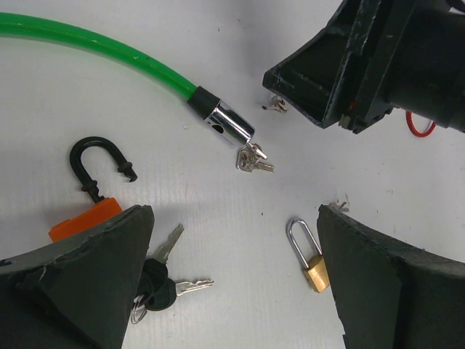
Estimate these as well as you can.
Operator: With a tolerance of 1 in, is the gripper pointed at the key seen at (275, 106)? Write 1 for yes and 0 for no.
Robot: 0
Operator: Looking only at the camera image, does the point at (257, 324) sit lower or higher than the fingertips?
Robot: The point at (257, 324) is lower in the camera image.
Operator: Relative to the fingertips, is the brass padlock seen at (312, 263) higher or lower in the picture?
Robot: The brass padlock seen at (312, 263) is lower in the picture.
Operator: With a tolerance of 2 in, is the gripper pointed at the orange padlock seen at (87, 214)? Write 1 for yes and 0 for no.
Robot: 0
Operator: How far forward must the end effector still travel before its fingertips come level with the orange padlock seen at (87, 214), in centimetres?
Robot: Roughly 0.9 cm ahead of the tips.
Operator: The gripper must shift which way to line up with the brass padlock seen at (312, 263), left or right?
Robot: From what I can see, right.
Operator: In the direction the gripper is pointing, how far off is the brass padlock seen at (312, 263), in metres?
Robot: 0.032 m.
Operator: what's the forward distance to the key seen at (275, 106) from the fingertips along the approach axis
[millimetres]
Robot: Roughly 147 mm.
